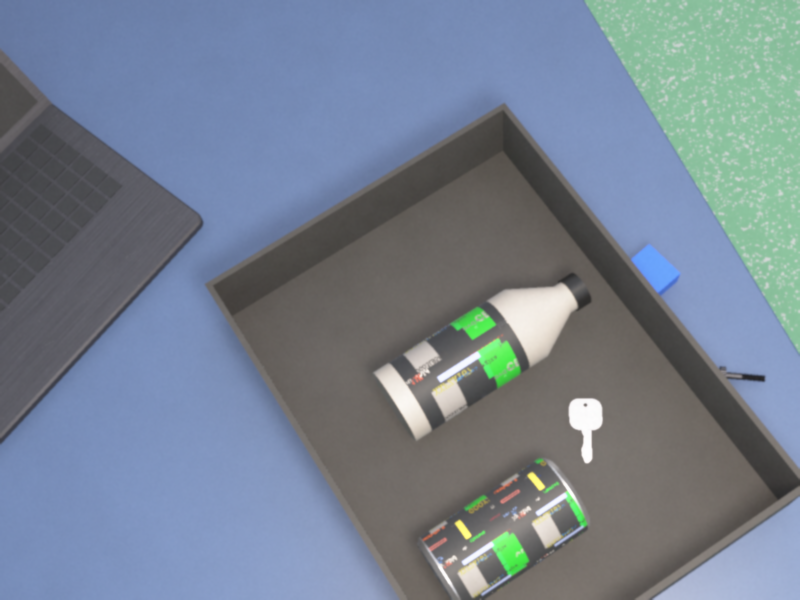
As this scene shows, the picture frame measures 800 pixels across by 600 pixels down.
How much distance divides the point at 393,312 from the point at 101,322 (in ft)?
0.85

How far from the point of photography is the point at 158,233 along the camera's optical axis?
39.82 inches

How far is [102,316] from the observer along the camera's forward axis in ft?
3.23

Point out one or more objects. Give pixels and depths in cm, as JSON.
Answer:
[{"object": "bolt", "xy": [741, 375], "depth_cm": 91.9}, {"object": "can", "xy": [505, 532], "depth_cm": 83.0}]

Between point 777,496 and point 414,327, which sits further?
point 414,327

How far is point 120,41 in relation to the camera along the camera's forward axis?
43.62 inches

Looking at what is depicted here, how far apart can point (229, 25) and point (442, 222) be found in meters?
0.31

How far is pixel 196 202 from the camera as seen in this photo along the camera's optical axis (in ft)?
3.39

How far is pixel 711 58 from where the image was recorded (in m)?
2.02

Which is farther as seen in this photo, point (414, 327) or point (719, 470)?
point (414, 327)

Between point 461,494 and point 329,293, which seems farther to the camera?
point 329,293

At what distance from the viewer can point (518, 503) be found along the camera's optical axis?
0.84m

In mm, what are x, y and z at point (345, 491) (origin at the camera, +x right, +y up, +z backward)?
(-45, -158, -919)

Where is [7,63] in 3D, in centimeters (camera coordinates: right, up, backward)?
(-36.7, 22.1, -103.9)

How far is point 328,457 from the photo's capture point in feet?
3.05

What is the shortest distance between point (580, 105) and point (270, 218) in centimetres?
30.7

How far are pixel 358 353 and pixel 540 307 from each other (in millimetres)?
167

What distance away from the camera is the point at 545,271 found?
97.6 cm
